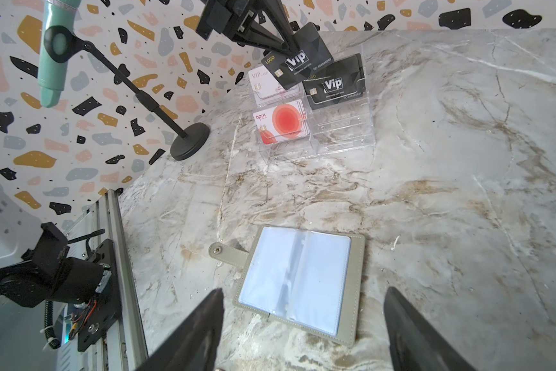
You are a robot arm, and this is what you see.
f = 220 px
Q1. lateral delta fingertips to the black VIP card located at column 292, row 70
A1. 2 cm to the left.

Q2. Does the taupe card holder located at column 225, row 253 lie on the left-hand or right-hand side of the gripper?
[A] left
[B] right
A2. [A]

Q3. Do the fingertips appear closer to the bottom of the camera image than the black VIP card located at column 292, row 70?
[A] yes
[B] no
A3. [A]

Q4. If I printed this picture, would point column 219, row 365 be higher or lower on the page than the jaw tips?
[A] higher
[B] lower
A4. [B]

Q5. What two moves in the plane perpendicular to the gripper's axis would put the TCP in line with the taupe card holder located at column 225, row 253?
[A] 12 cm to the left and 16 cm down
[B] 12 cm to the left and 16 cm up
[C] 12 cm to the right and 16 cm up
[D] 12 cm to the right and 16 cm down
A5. [A]

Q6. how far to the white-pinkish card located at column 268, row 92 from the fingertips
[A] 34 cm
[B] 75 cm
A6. [A]

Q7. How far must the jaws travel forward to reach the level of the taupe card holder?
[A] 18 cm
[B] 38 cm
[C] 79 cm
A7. [A]

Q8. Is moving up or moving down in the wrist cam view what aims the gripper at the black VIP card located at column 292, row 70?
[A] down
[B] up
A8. [B]

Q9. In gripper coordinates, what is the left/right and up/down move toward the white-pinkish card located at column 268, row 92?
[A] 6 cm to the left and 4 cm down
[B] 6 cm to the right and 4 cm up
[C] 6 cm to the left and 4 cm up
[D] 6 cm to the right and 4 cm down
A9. [C]

